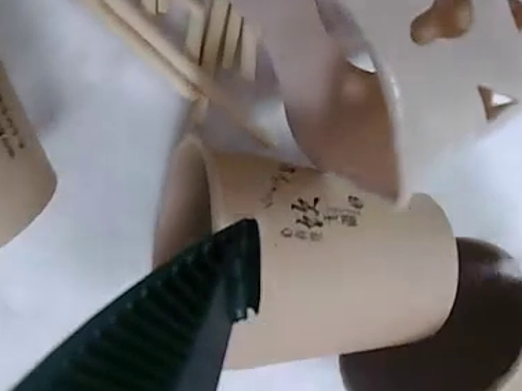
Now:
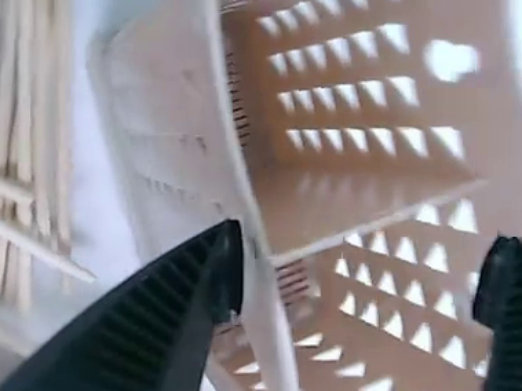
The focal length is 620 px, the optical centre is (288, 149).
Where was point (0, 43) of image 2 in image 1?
out of view
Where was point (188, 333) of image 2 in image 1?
on the gripper
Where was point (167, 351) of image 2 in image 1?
on the gripper
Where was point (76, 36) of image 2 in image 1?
out of view
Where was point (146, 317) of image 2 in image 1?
on the gripper
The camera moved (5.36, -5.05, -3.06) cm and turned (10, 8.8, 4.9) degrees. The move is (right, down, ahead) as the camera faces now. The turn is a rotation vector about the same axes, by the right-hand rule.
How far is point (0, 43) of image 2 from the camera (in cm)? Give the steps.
Same point in image 1: out of view, so can't triangulate
Estimated depth ≈ 23.3 cm
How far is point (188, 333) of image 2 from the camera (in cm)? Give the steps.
Same point in image 1: it moves with the camera, so can't triangulate
Estimated depth ≈ 10.1 cm
